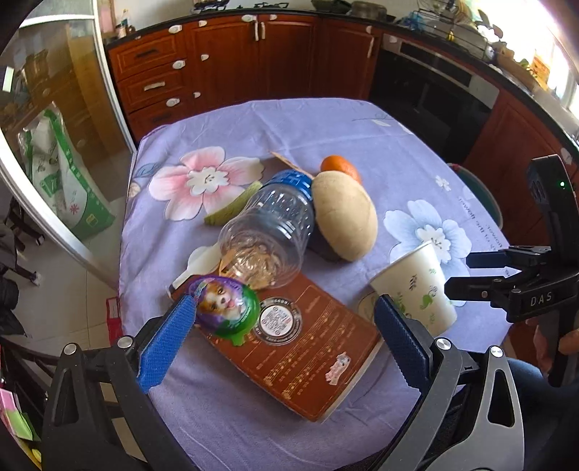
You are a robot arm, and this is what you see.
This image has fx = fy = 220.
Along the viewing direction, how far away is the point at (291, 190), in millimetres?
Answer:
192 mm
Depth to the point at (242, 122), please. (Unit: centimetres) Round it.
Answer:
40 cm
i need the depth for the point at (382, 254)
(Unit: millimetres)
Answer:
243 mm
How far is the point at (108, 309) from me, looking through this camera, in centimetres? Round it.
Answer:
61 cm
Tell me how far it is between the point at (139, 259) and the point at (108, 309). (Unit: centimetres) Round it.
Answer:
67 cm
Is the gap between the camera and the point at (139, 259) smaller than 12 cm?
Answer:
Nope
